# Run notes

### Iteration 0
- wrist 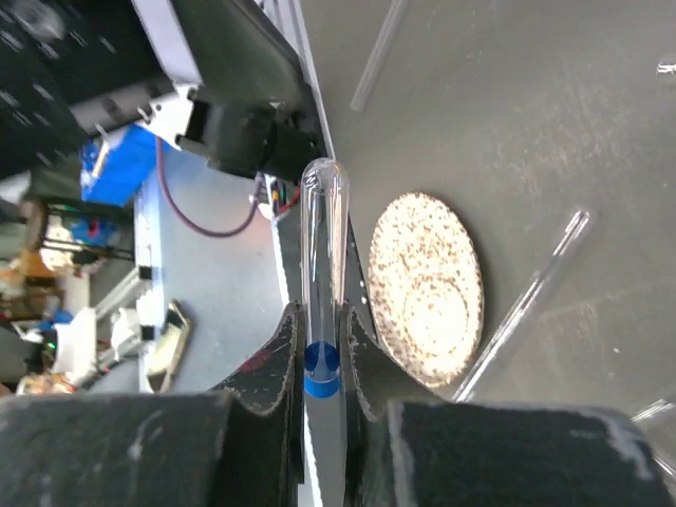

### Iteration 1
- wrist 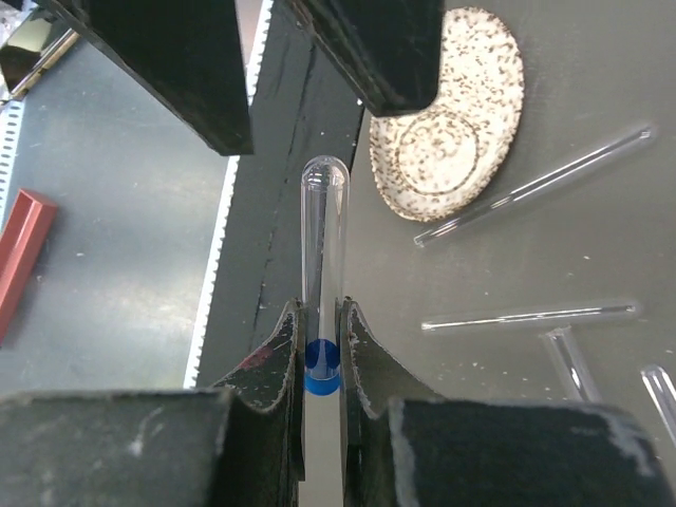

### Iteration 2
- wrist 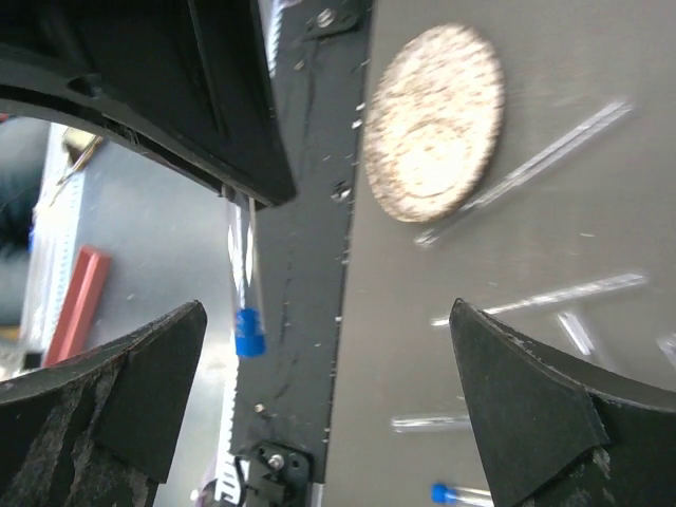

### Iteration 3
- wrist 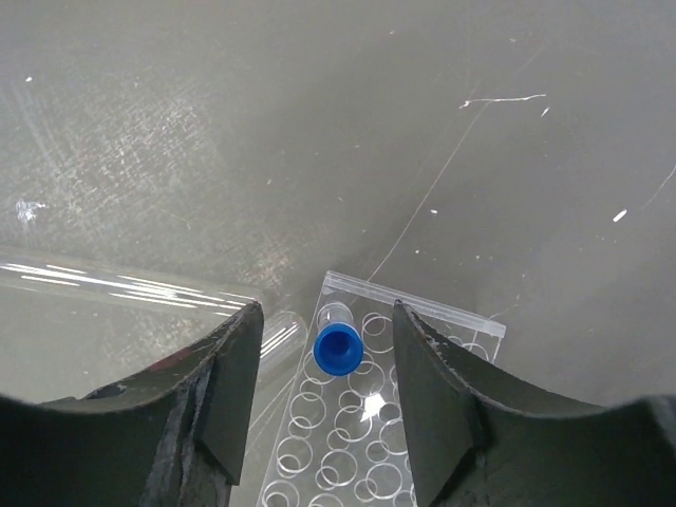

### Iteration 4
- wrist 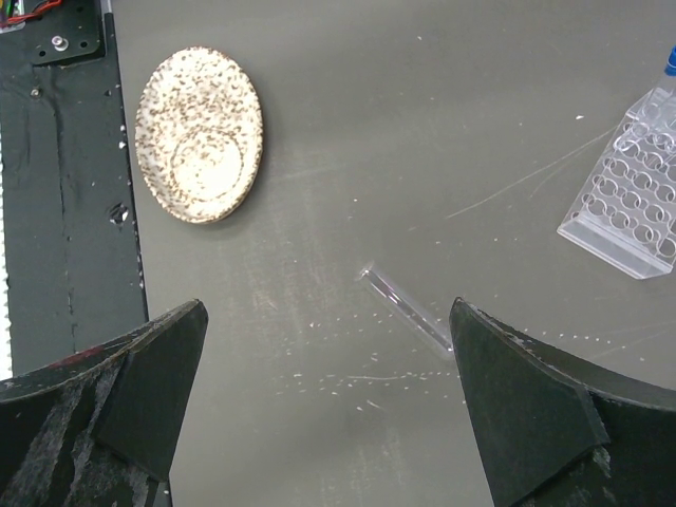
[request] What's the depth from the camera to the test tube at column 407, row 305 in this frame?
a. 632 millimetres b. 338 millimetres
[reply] b
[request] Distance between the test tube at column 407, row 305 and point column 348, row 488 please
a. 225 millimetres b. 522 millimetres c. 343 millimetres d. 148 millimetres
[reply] d
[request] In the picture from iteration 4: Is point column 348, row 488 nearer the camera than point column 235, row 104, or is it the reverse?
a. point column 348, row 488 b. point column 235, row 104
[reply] a
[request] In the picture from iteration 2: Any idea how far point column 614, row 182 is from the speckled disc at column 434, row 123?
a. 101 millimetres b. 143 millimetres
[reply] b
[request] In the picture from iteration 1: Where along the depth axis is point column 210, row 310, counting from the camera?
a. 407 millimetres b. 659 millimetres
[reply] a
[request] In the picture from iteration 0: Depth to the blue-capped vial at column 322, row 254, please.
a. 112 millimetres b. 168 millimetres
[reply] a
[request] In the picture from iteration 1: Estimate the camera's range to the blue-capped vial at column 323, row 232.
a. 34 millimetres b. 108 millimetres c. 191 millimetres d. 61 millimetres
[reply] b
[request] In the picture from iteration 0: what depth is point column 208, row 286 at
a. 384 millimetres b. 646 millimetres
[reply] b
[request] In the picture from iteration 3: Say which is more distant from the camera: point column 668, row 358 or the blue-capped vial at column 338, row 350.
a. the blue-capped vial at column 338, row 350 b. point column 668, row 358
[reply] b
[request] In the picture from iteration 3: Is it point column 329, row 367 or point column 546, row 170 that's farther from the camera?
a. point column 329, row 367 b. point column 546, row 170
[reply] b
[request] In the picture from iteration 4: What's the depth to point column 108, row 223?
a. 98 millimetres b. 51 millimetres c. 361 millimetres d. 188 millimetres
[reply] c
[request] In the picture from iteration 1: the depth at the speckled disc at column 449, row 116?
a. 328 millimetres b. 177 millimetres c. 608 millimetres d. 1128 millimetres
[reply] a
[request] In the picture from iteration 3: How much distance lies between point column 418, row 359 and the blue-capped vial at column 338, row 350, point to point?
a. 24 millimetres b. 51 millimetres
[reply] a
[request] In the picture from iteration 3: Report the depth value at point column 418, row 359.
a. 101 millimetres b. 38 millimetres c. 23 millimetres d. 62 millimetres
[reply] a
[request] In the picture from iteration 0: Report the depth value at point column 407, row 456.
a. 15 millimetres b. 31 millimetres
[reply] b
